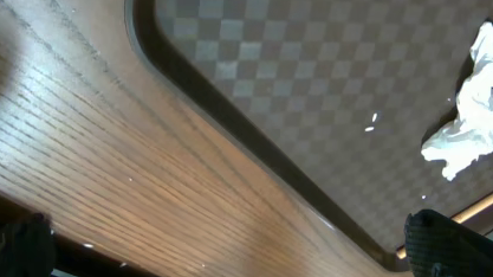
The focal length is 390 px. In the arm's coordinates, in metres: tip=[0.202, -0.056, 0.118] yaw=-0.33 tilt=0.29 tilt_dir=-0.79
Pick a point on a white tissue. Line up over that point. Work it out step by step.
White tissue: at (466, 139)
Going straight down, the gripper lands at: (160, 28)
Offset right in the image ~ 0.219 m
Offset up in the image ~ -0.103 m
Image right, in the arm's axes = (cos(yaw), sin(yaw)) = (cos(-0.33), sin(-0.33)) = (0.946, -0.324)
Image up, in the arm's axes = (-sin(yaw), cos(yaw)) = (0.324, 0.946)
Move = offset right * image right + offset up * image up = 0.219 * (0.946, -0.324) + (-0.103) * (0.324, 0.946) = (0.174, -0.168) m
Target = tip + move = (0.202, -0.056) + (0.174, -0.168) = (0.376, -0.224) m
Distance to move = sqrt(0.174**2 + (-0.168)**2) = 0.242 m
Lined up to begin with (within 0.02 m)? 0.242 >= 0.02, so no
